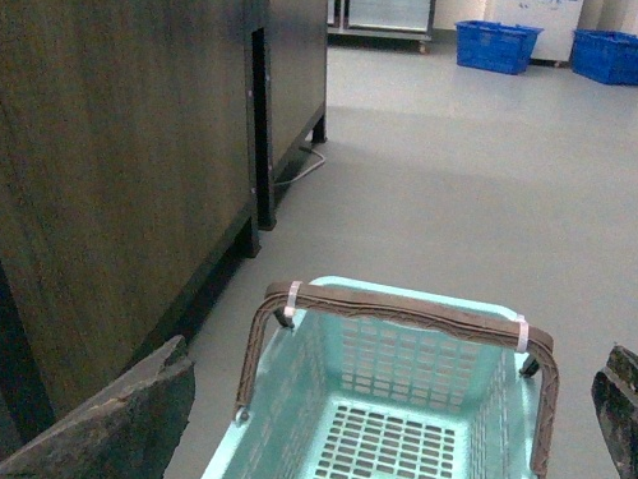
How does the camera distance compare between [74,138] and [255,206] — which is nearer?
[74,138]

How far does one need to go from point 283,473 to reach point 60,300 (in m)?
0.312

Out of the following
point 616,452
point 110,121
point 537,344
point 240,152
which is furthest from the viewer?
point 240,152

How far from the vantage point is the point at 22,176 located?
0.446 m

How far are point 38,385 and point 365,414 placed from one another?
42.8 cm

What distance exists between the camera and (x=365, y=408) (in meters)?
0.744

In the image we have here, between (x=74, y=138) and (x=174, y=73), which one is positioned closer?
(x=74, y=138)

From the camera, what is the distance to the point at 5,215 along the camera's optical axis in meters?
0.433

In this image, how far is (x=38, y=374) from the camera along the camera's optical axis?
1.600ft

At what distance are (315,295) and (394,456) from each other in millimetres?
345

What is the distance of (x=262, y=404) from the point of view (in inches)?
20.19

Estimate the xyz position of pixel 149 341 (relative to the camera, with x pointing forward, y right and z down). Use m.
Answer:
(0.692, -0.225, 0.137)

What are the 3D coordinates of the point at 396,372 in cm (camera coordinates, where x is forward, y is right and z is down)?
(71.4, 11.0, 18.9)

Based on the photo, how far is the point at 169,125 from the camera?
0.694 m

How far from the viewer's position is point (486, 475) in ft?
1.825

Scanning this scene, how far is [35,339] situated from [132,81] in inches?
11.85

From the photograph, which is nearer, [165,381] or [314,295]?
[165,381]

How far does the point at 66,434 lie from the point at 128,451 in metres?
0.012

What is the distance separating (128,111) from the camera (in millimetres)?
596

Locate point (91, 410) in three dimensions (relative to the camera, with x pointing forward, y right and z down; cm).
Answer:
(7.7, -3.4, 2.6)

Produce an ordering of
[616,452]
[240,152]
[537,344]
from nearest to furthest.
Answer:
[616,452]
[537,344]
[240,152]

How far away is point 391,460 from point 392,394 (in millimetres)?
96

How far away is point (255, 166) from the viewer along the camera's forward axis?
1.073 m
